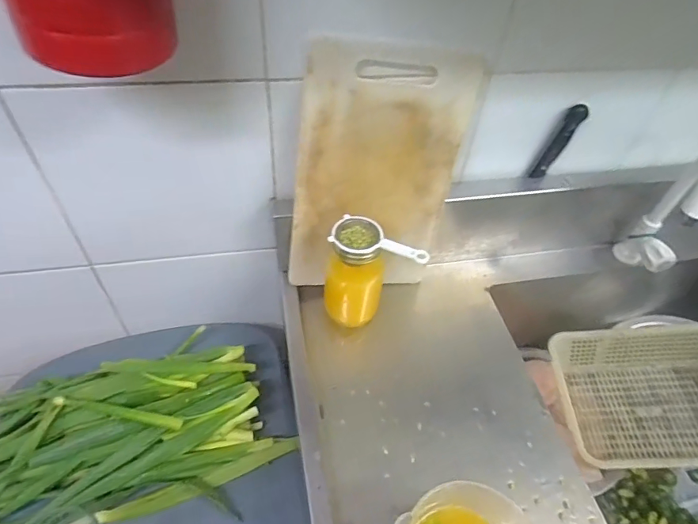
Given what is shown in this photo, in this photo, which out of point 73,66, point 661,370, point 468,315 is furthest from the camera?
point 661,370

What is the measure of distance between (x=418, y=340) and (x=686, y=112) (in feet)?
3.10

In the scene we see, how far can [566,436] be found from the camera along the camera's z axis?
0.87 metres

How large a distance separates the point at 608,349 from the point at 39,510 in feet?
3.39

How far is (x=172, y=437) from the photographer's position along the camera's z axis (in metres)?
0.63

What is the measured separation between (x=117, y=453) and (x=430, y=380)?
1.474 feet

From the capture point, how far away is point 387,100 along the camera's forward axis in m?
0.59

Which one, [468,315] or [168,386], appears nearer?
[168,386]

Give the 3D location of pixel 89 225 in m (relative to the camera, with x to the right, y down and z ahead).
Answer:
(-0.388, -0.055, 0.673)

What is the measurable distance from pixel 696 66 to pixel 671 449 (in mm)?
844

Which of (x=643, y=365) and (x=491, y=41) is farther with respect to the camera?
(x=643, y=365)

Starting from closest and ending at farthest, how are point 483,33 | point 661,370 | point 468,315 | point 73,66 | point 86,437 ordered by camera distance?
point 73,66, point 483,33, point 86,437, point 468,315, point 661,370

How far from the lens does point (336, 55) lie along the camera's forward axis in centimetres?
54.0

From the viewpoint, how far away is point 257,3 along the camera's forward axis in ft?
1.63

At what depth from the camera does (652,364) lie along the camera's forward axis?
951 millimetres

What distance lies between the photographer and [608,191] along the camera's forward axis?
85.7 centimetres

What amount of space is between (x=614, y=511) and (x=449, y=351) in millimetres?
492

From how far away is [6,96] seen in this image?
525 mm

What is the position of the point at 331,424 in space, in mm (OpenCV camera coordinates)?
(-23, 219, 607)

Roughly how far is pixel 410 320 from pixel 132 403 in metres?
0.43

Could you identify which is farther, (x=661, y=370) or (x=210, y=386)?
(x=661, y=370)

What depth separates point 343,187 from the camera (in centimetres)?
64.6

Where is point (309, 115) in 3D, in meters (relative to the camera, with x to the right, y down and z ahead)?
(-0.050, -0.189, 0.580)
